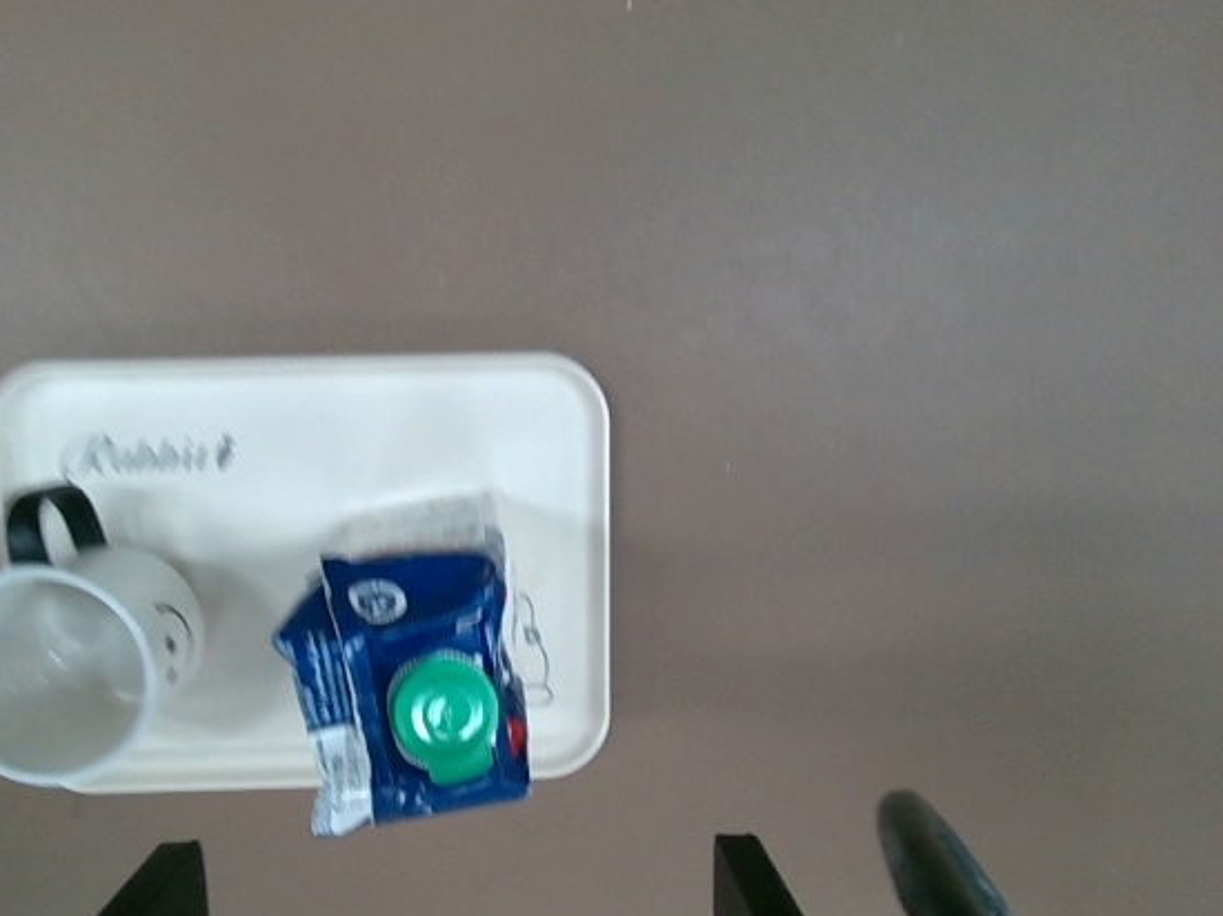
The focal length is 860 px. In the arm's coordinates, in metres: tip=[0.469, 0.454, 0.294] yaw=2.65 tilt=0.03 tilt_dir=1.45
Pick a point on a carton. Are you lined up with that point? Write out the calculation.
Carton: pixel (412, 694)
Where the gripper would land: (473, 697)
Offset right in the picture ≈ -0.019 m
Offset up in the picture ≈ 0.001 m
Picture right, in the arm's axes = (cos(yaw), sin(yaw)) = (cos(2.65), sin(2.65)) = (-0.882, 0.472)
Picture up, in the arm's axes = (-sin(yaw), cos(yaw)) = (-0.472, -0.882)
Move = offset right × picture right + offset up × picture up = -0.019 × (-0.882, 0.472) + 0.001 × (-0.472, -0.882) = (0.016, -0.010) m
Target = tip + move = (0.469, 0.454) + (0.016, -0.010) = (0.485, 0.444) m
Distance to move = √(0.016² + (-0.010)²) = 0.019 m
Lined up (within 0.02 m)? 0.019 < 0.02, so yes
